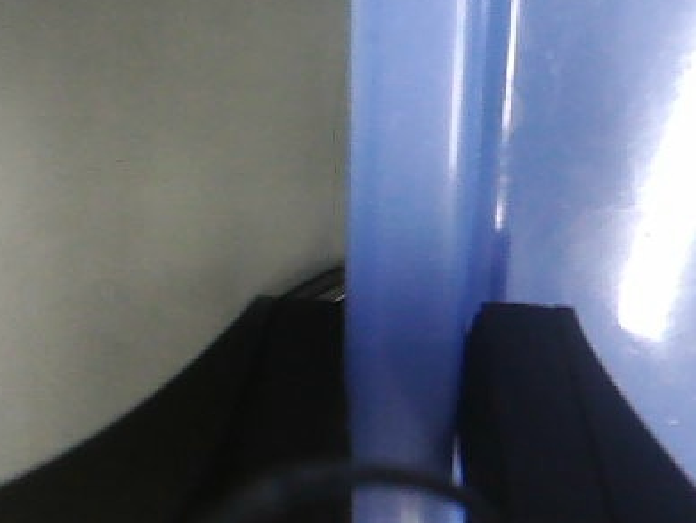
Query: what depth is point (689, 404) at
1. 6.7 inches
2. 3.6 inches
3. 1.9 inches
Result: 1
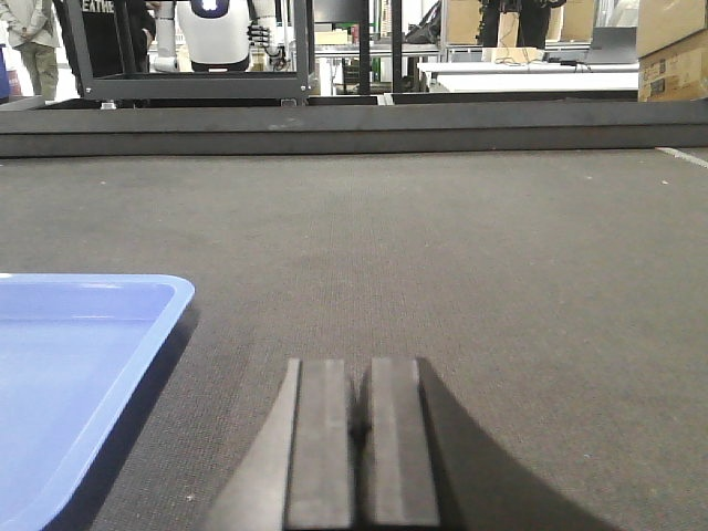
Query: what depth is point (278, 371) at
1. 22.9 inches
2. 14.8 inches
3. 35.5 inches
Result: 2
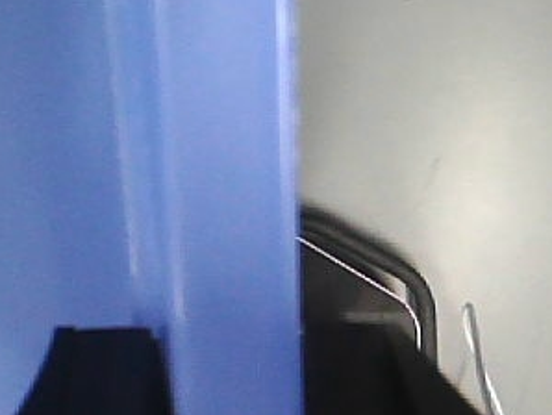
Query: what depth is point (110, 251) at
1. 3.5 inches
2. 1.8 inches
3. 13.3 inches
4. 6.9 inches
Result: 4
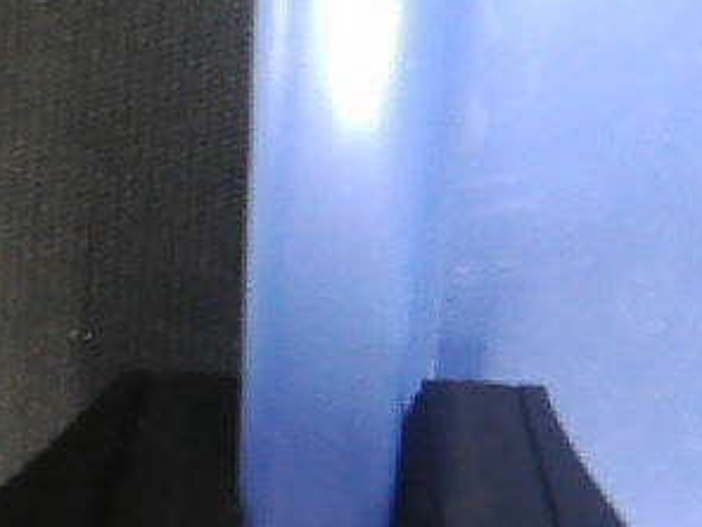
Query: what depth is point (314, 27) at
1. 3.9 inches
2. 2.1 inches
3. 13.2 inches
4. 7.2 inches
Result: 1
